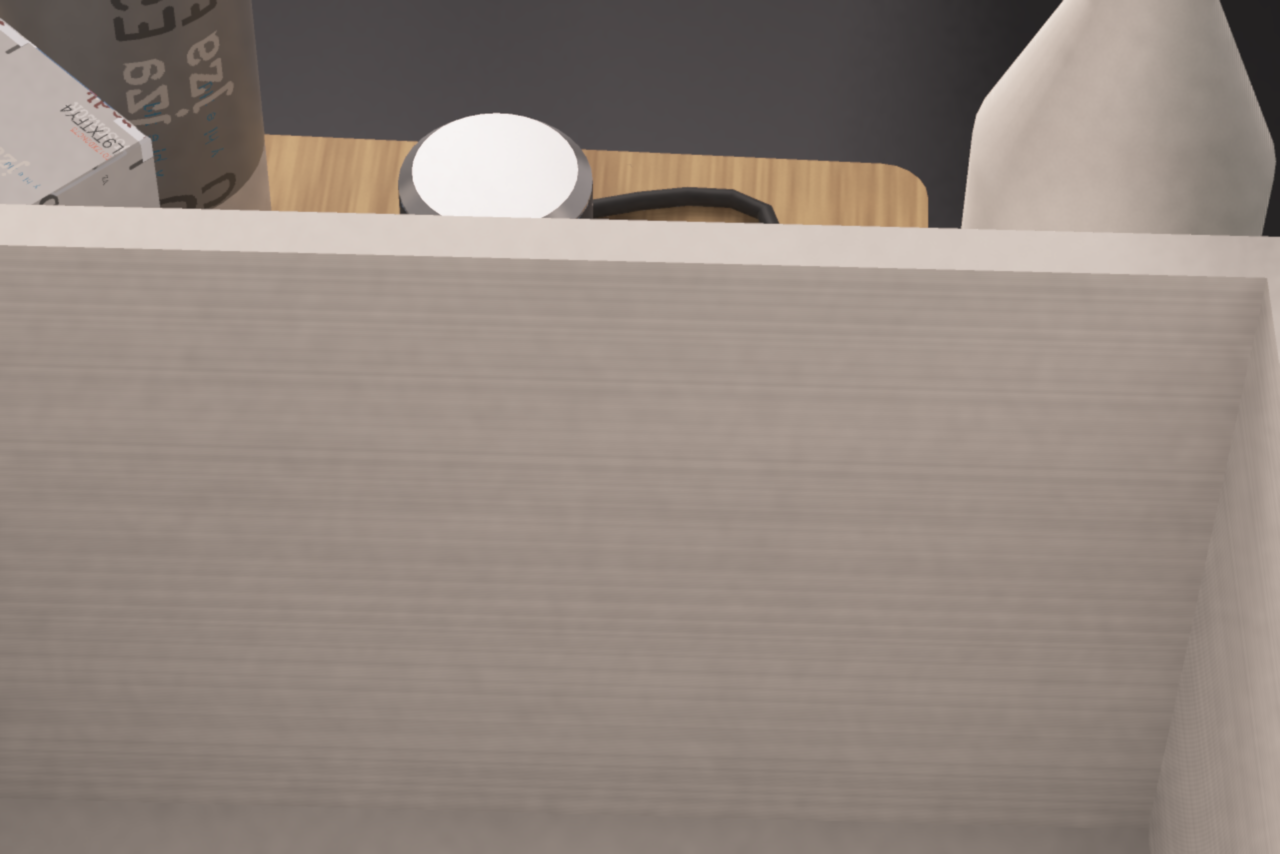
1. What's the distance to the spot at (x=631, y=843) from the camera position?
36.0 inches
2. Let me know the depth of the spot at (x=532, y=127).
36.0 inches
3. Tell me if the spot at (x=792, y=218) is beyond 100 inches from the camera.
Nope
